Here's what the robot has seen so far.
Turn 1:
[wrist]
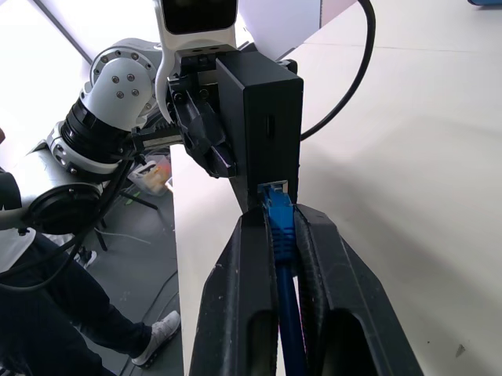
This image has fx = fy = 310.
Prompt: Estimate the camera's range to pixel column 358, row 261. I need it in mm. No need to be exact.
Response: 67 millimeters

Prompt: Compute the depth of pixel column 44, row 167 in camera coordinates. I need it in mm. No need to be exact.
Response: 261 millimeters

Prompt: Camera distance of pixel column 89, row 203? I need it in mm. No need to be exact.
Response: 274 millimeters

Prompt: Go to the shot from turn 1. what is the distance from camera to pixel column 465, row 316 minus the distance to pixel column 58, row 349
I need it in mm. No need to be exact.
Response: -659 millimeters

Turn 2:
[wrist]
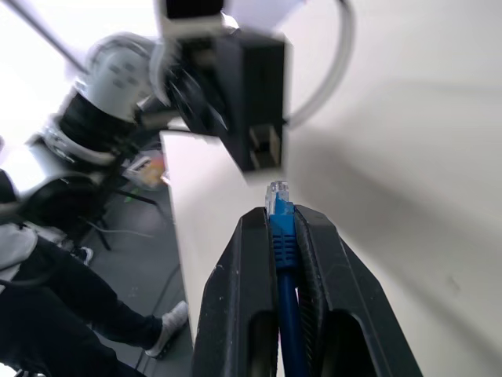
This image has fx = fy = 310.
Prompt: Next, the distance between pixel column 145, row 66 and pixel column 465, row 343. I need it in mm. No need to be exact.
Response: 272 millimeters

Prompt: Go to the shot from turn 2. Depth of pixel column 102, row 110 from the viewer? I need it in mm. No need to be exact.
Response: 257 millimeters

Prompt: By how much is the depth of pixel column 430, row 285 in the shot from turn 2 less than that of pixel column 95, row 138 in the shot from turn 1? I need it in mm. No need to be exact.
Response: 87 millimeters

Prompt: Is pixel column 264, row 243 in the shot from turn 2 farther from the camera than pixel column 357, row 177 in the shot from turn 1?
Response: No

